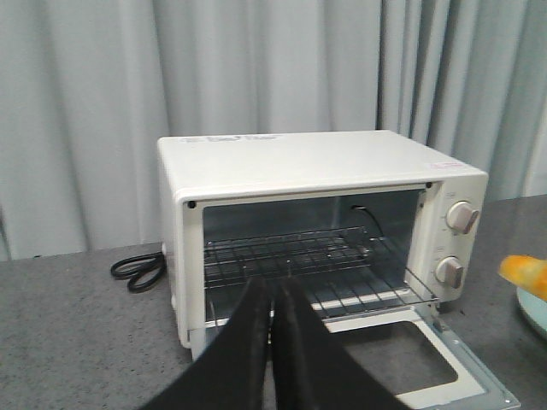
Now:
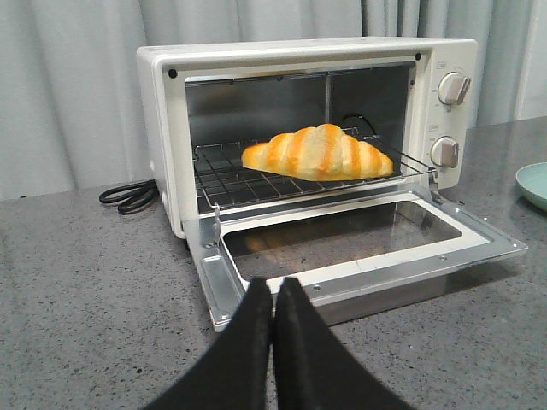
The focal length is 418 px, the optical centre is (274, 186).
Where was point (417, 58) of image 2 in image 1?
[428, 186]
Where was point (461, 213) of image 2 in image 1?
[460, 348]
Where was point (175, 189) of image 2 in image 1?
[185, 301]
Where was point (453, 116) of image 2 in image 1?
[459, 239]
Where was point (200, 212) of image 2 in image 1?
[207, 320]
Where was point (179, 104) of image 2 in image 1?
[195, 229]
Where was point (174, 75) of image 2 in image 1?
[193, 206]
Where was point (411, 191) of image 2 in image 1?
[413, 308]
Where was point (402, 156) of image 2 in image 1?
[407, 272]
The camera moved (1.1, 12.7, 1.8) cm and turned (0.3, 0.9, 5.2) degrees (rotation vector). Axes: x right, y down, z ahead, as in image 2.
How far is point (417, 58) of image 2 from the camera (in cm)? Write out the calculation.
Match in image 1: (428, 186)
Lens distortion: small
With the camera's turn undone = (428, 186) rotated by (-0.3, -0.9, -5.2) degrees = (420, 175)
Disparity in y = 175 - 58 = 117 px
Pixels from centre = 175 - 186 = -11 px
Depth = (focal length × move down - pixels from centre × move ahead) / disparity = (418 × 12.7 - (-11) × 1.8) / 117 = (5308.6 - (-19.8)) / 117 = 5328.4 / 117 = 45.5 cm
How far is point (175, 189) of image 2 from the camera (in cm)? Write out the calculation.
Match in image 1: (185, 301)
Lens distortion: small
With the camera's turn undone = (185, 301) rotated by (-0.3, -0.9, -5.2) degrees = (189, 312)
Disparity in y = 312 - 189 = 123 px
Pixels from centre = 312 - 186 = 126 px
Depth = (focal length × move down - pixels from centre × move ahead) / disparity = (418 × 12.7 - 126 × 1.8) / 123 = (5308.6 - 226.8) / 123 = 5081.8 / 123 = 41.3 cm
